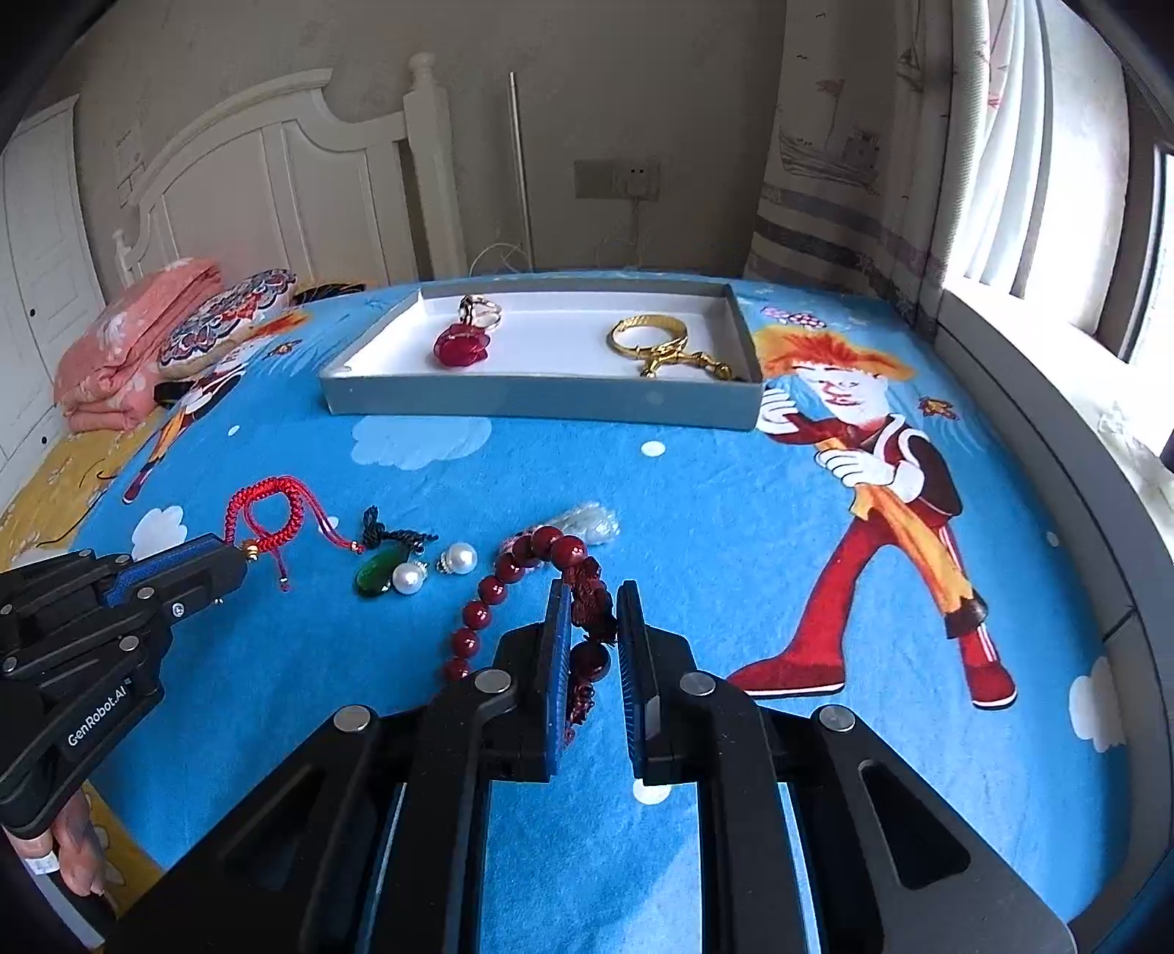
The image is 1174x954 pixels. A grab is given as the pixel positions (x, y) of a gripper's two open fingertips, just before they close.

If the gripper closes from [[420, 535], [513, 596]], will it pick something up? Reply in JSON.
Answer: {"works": false, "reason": "blocked"}

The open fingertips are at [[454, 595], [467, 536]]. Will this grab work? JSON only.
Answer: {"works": true}

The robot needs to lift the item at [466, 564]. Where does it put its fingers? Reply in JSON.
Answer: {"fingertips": [[458, 596], [462, 536]]}

